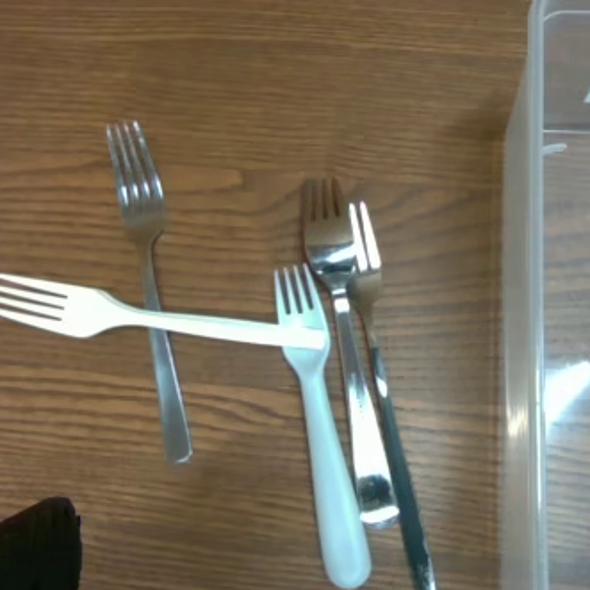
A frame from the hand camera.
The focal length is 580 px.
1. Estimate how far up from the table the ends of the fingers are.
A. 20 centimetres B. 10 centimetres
A
